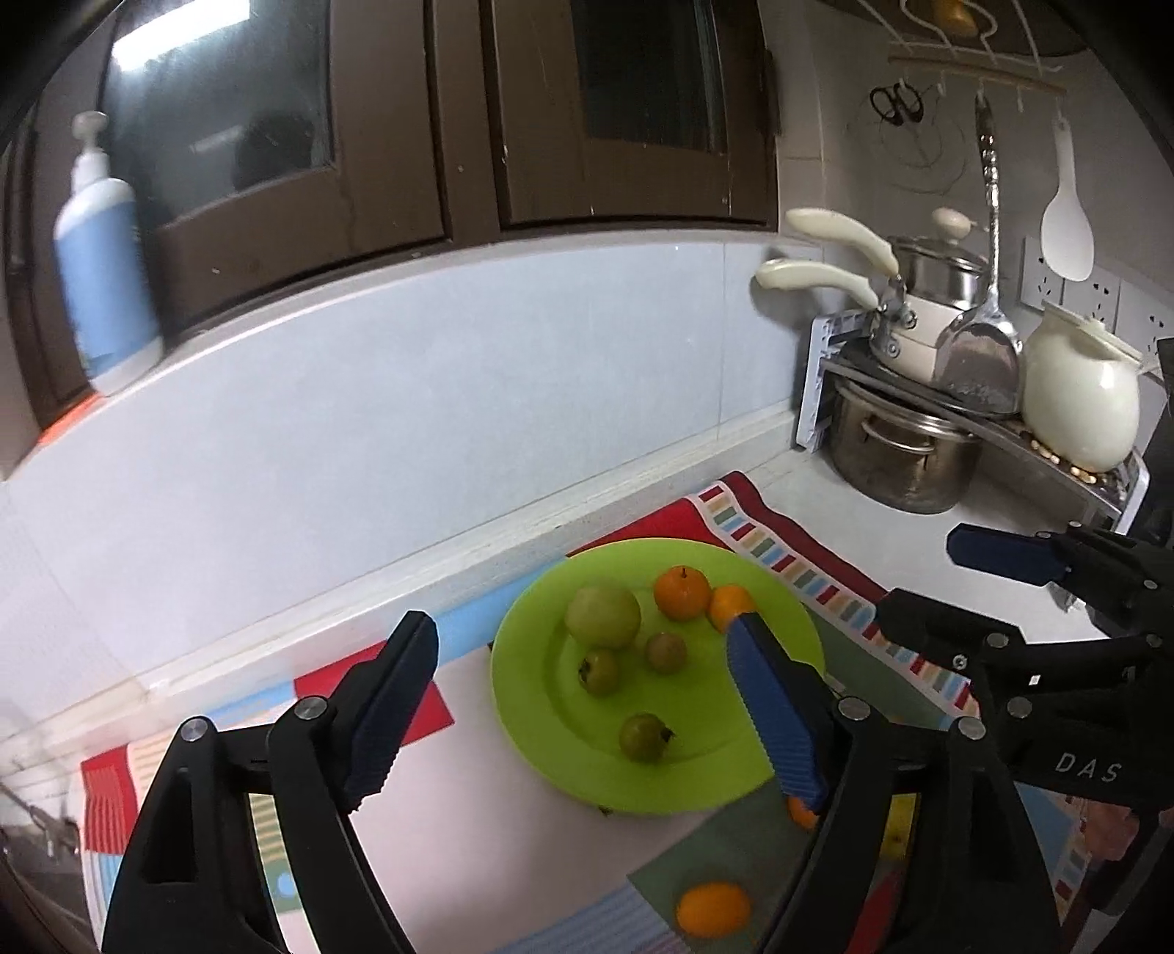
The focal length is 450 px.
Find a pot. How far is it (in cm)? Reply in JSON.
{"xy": [899, 455], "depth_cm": 37.0}
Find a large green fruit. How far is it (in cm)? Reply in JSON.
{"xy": [605, 610], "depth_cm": 28.1}
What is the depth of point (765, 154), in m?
0.39
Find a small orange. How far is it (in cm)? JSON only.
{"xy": [682, 588], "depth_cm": 30.3}
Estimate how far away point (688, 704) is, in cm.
26.0
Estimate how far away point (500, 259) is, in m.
0.25
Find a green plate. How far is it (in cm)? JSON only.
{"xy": [564, 730], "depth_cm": 24.5}
